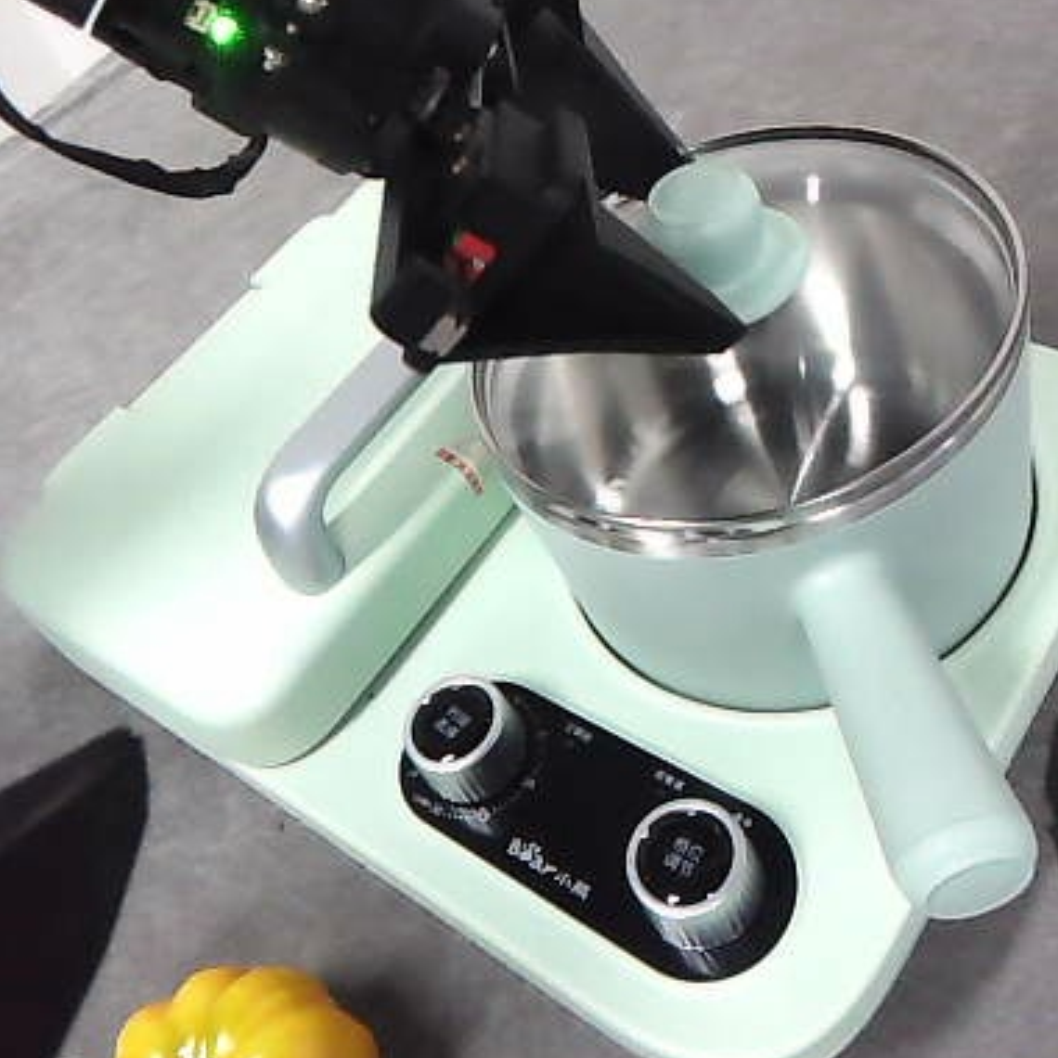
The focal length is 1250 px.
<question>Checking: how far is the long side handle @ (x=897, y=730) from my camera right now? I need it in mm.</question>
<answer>Close to 287 mm.</answer>
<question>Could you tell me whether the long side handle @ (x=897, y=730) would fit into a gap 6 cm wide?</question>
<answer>Yes</answer>
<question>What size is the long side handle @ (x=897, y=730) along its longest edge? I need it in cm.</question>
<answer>close to 8.7 cm</answer>
